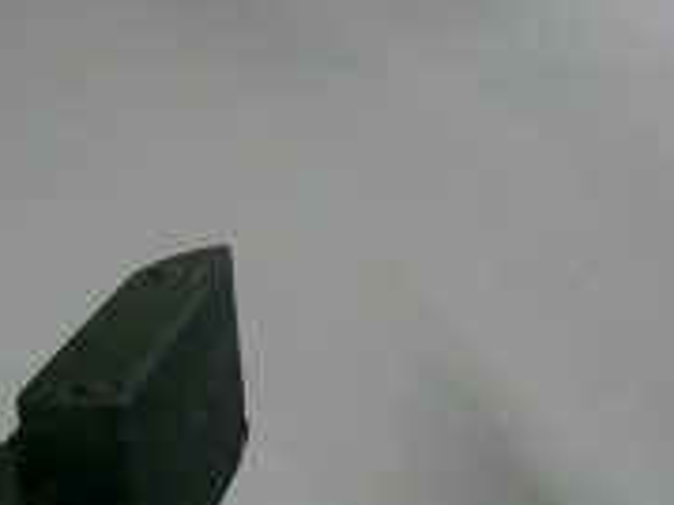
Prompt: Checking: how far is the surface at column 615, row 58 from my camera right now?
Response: The camera is 20.7 cm from the surface at column 615, row 58.

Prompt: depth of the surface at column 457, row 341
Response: It's 16.2 cm away.

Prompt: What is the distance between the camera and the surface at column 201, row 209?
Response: Its depth is about 19.2 cm.

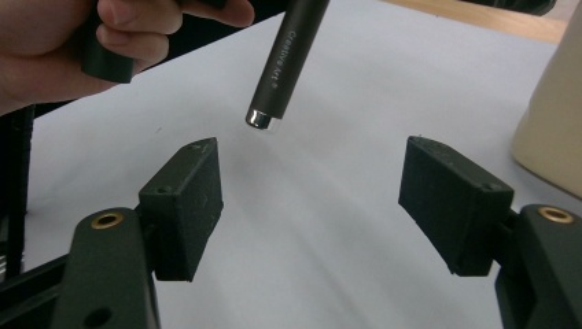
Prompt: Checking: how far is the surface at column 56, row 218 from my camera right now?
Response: The camera is 24.7 cm from the surface at column 56, row 218.

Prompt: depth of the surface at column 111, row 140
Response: It's 31.3 cm away.

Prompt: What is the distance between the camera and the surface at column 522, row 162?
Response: Its depth is about 19.6 cm.

